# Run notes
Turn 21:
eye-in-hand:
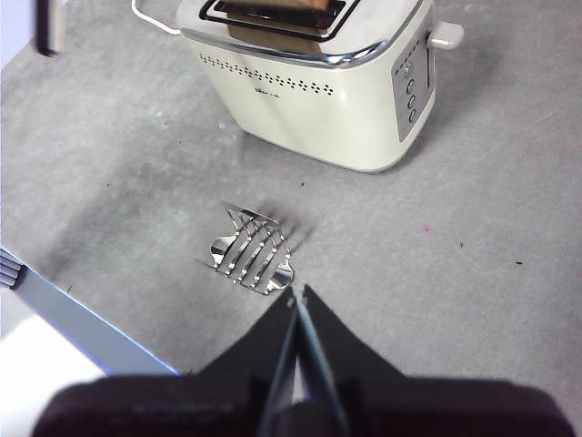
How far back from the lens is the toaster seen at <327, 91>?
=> 14.4 in
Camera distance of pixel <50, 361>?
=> 19.1 in
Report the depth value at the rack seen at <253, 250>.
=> 18.8 in
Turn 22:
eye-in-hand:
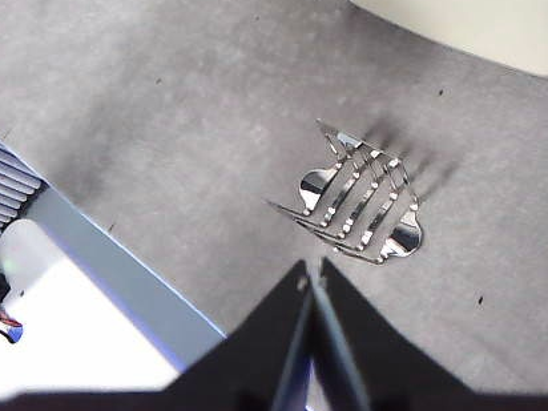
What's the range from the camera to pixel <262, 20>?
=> 22.5 in
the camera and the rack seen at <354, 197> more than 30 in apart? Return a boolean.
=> false
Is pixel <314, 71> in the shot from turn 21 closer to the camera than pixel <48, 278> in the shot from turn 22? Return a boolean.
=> true
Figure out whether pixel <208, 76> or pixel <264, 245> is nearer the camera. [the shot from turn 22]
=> pixel <264, 245>
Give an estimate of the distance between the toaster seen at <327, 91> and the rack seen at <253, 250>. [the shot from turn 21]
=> 8.0 in
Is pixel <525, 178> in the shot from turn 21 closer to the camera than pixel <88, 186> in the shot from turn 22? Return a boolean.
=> true
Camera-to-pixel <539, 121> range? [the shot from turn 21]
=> 17.7 in
